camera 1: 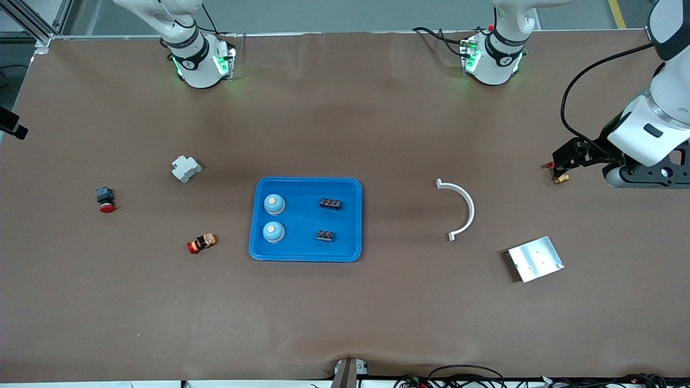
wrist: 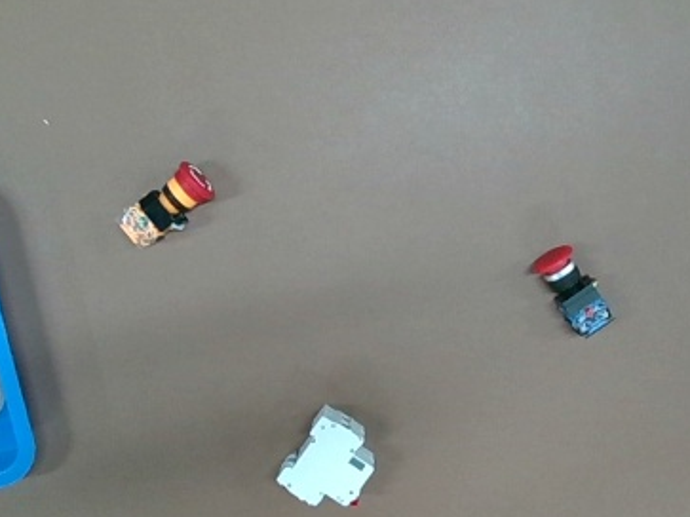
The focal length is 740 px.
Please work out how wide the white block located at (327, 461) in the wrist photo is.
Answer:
approximately 6.6 centimetres
